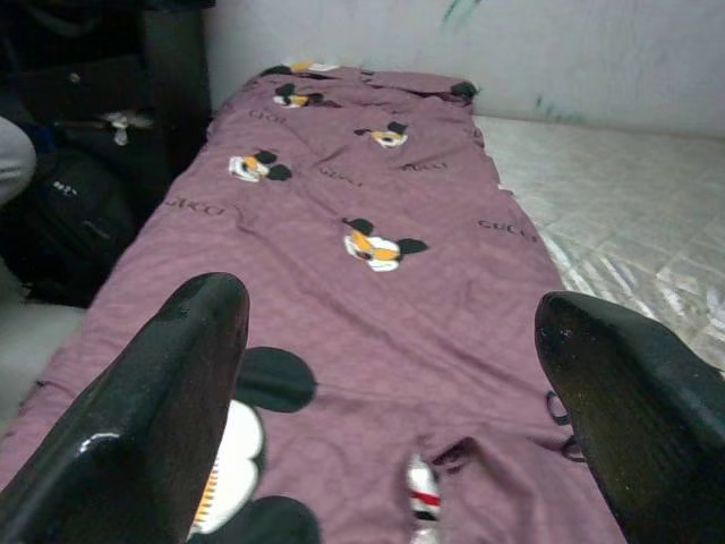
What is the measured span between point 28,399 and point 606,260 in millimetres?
819

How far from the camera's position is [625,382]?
0.07 meters

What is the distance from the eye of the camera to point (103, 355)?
495mm

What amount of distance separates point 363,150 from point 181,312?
0.95 m

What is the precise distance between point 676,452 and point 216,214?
2.464ft

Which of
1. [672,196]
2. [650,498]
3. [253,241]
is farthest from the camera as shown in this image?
[672,196]

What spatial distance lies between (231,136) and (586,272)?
744 millimetres

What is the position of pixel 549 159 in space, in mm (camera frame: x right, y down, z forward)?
(462, -279, 1142)

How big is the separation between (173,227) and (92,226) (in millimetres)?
459

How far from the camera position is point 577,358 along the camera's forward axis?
86 millimetres

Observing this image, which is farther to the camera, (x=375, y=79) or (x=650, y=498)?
(x=375, y=79)

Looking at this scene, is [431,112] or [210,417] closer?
[210,417]

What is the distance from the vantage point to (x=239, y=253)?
662 mm

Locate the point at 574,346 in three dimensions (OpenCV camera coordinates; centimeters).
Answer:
(4.0, 1.4, 8.6)

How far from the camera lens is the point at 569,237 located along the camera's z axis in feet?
2.71

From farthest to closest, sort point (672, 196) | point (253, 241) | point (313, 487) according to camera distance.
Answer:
point (672, 196) > point (253, 241) > point (313, 487)

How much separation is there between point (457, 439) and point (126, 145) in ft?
3.51

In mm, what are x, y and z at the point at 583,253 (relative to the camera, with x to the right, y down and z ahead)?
(375, -32, 785)

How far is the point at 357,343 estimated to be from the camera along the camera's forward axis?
532mm

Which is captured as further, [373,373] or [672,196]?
[672,196]

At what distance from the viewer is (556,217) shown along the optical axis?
2.904 feet

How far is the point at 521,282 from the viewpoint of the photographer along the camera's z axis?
65.2cm

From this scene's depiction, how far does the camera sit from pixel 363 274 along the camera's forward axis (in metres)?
0.64
